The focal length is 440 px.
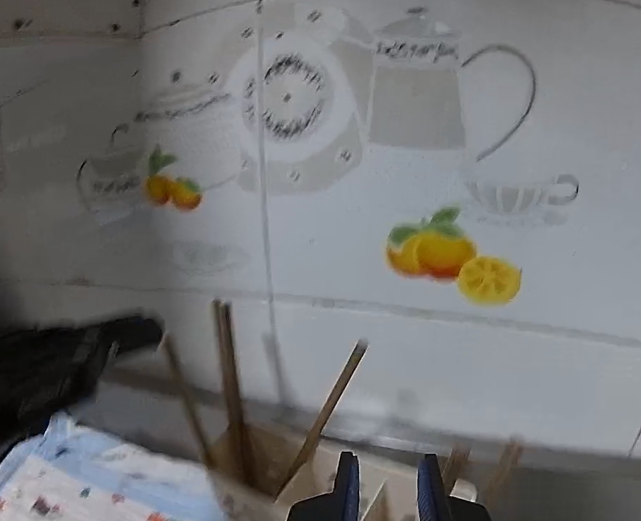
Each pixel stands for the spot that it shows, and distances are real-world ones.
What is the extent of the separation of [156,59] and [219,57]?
0.230ft

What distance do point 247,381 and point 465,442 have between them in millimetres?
215

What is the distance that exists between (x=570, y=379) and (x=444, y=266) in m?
0.136

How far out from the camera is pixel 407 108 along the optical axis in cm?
28.6

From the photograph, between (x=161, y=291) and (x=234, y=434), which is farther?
(x=161, y=291)

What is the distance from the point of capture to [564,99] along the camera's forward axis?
0.797 feet

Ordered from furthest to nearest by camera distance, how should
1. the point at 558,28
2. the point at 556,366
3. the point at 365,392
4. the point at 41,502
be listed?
the point at 41,502
the point at 365,392
the point at 556,366
the point at 558,28

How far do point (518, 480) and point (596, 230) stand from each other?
8.54 inches

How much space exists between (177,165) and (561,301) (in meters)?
0.331

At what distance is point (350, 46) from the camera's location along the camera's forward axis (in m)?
0.286

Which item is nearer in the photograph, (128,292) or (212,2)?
(212,2)

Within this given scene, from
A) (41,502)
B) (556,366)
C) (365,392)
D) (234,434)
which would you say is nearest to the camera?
(556,366)

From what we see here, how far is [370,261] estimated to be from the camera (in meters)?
0.329

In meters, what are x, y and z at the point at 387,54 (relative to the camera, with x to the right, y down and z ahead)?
(0.041, -0.146, 0.279)

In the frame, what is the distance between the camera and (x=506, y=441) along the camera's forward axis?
32.6 centimetres

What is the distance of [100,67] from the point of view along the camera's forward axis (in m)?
0.369

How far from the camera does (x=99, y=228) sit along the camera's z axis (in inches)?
16.87

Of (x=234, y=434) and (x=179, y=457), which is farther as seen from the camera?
(x=179, y=457)

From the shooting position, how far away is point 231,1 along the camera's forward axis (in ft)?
1.005

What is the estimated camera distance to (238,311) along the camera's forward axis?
0.391m

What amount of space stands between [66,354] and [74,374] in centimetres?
1.3

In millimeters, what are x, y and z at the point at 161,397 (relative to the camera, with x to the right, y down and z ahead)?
(-173, 137, 427)

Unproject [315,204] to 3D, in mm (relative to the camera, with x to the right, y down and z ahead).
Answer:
(-4, -43, 332)
